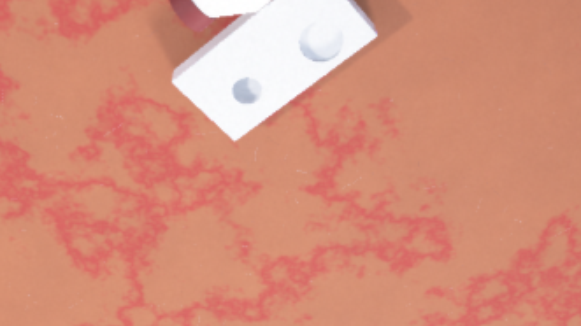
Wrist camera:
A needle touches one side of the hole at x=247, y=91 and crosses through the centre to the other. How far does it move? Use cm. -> 2.2 cm
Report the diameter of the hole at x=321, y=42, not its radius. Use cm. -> 3.0 cm
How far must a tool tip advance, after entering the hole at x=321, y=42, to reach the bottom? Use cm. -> 0.4 cm
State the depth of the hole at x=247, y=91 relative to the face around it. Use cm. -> 0.8 cm
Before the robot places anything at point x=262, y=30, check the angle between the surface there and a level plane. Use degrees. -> 0 deg
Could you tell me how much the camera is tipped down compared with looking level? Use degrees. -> 55 deg
